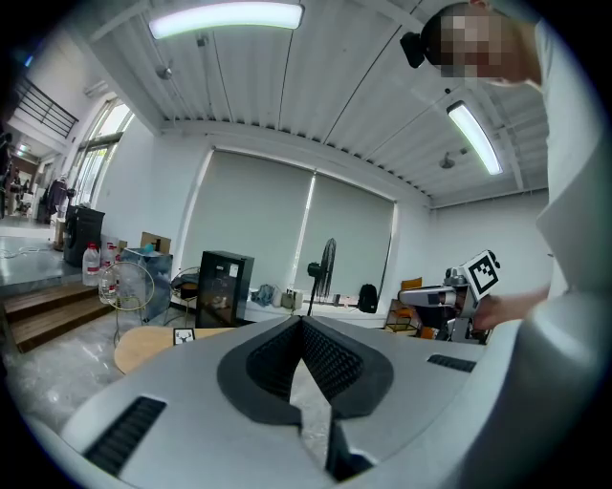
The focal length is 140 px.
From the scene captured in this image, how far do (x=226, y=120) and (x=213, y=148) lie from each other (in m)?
0.50

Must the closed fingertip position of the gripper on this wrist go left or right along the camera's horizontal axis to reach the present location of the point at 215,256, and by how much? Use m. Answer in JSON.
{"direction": "left", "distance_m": 0.746}

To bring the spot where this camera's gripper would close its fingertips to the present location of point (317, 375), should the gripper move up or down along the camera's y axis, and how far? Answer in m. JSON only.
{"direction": "down", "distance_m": 0.029}

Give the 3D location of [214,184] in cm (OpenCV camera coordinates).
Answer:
(-138.3, -93.4, 195.2)

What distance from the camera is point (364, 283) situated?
248.1 centimetres

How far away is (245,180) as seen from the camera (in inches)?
80.96

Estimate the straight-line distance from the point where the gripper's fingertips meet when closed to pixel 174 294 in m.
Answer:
2.00

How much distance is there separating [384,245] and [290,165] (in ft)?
7.44

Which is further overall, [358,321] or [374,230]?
[374,230]

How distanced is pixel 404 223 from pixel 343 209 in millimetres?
1305

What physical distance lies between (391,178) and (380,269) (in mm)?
1752

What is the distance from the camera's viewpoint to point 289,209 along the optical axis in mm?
2203

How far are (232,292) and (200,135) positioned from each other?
2.52m

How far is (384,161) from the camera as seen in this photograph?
81.67 inches

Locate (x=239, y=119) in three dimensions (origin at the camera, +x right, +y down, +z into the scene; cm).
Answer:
(-97.6, -191.0, 169.0)

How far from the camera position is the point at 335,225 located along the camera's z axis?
2.37m

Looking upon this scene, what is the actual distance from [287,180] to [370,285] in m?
2.32

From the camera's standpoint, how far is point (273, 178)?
7.047 feet

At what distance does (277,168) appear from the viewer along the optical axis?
2.17 meters

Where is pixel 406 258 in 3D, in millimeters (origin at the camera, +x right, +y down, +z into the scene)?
(2013, 268, 2468)

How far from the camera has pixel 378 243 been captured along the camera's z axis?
2.55m

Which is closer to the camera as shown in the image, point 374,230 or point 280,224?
point 280,224

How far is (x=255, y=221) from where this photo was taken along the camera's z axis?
2092 millimetres

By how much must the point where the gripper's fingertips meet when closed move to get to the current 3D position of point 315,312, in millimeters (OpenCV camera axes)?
(166, 986, 1964)
